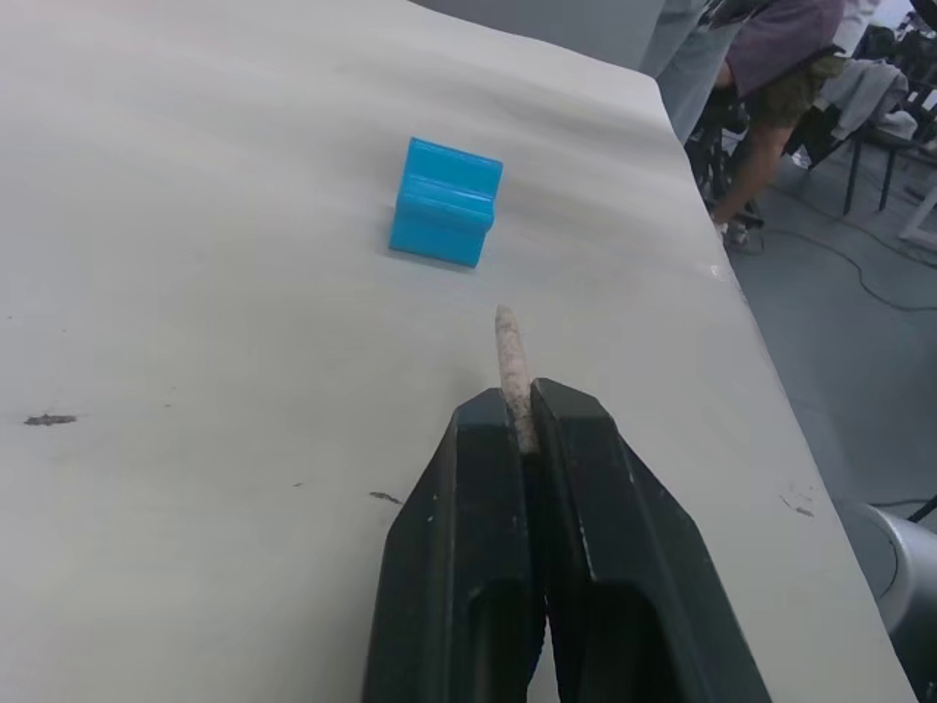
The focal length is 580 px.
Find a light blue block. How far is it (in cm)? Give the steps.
Position in the image: (445, 201)
Edges: (433, 258), (459, 149)
Apparent size = √((459 - 433)² + (258 - 149)²) = 112 px
Real size ≈ 3.4 cm
Distance from the camera = focal length · real size / apparent size = 580 · 3.4 / 112 = 17.6 cm
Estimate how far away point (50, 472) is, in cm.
9.6
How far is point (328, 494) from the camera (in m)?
0.105
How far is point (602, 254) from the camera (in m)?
0.209
